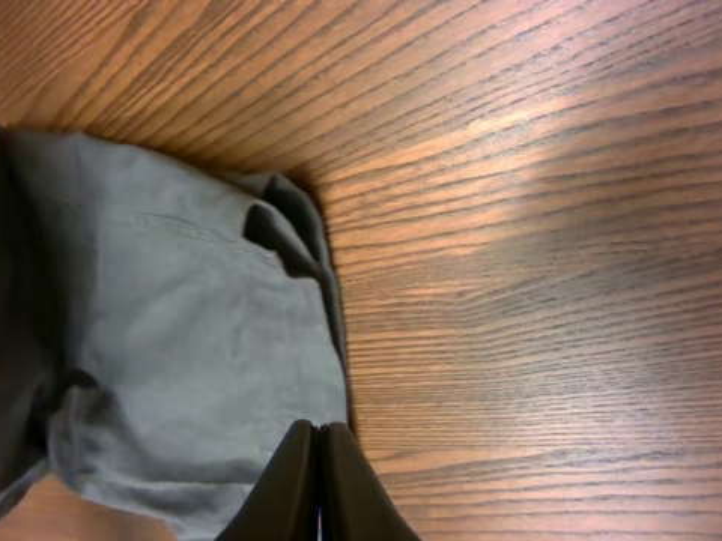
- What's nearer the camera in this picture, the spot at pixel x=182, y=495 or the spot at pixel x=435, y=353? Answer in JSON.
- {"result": "spot at pixel x=435, y=353"}
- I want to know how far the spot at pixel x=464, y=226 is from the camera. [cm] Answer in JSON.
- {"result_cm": 22.8}
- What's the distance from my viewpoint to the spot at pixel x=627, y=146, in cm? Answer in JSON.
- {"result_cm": 19.3}
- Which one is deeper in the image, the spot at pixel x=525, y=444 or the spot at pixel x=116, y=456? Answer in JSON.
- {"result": "spot at pixel x=116, y=456"}
